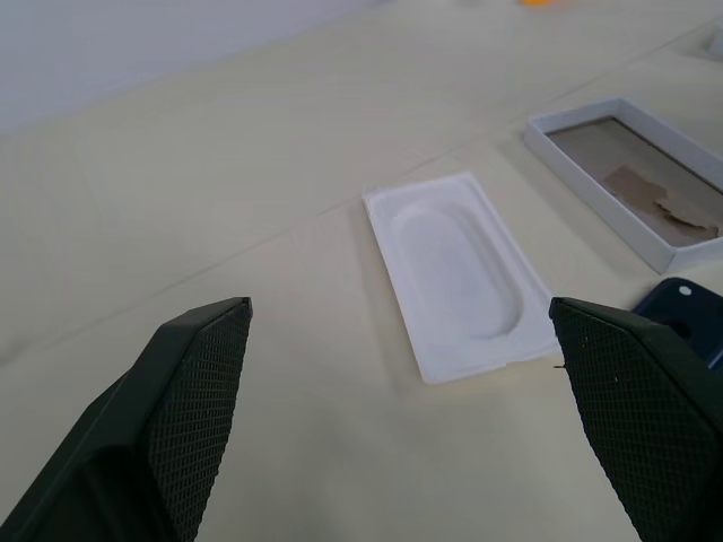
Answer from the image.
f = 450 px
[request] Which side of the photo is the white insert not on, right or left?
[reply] left
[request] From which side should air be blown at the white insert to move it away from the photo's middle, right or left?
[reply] left
